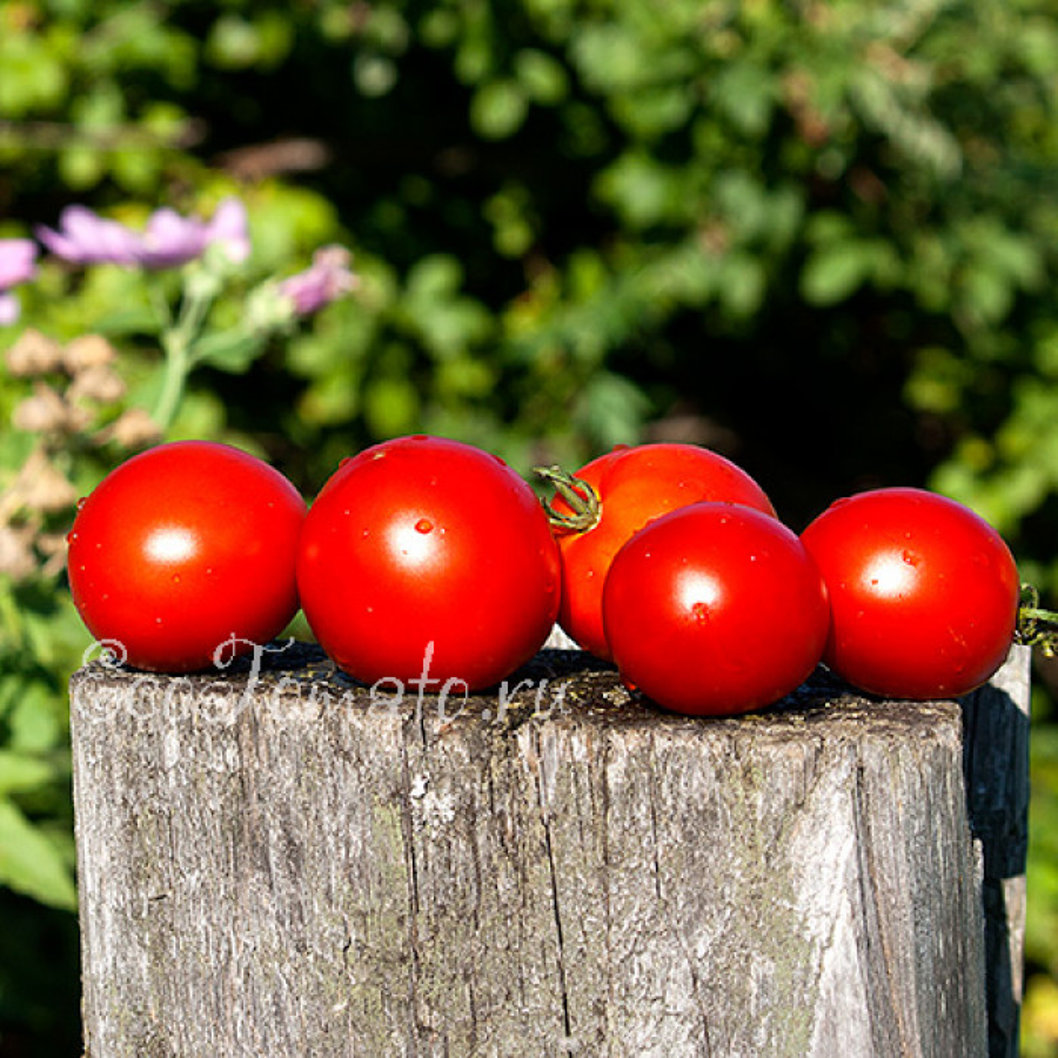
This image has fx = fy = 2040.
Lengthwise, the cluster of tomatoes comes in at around 19.6 centimeters.
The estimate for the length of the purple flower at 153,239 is 6.7 centimeters.
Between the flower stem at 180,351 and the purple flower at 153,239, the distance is 3.9 centimeters.
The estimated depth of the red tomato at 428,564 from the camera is 40.7 centimeters.
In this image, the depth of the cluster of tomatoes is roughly 41.8 centimeters.
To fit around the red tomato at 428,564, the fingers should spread 5.4 centimeters.
